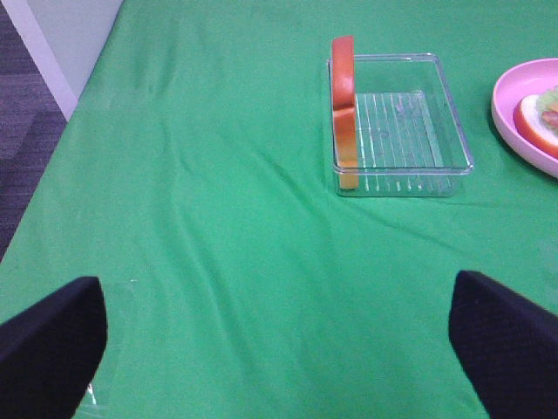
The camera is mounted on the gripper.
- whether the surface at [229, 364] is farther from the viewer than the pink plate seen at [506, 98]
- no
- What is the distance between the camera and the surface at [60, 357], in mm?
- That's 98 mm.
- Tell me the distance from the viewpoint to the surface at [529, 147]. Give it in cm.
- I'd estimate 45 cm.
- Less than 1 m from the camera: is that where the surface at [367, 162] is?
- yes
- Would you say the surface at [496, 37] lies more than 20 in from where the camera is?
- yes
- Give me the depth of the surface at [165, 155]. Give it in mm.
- Roughly 504 mm.
